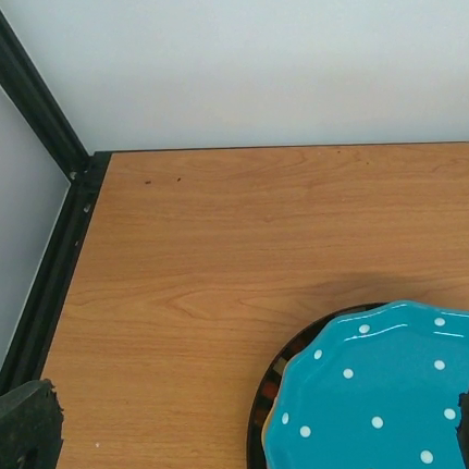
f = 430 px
**Question:** I need to point straight at the teal white-dotted plate seen at (359, 437). How much left/right, how much up/down, in cm?
**Answer:** You'd go 6.7 cm right and 15.8 cm down.

**Question:** Compute the depth of the teal white-dotted plate seen at (359, 437) in camera coordinates. Measure in cm.
**Answer:** I'd estimate 28.0 cm.

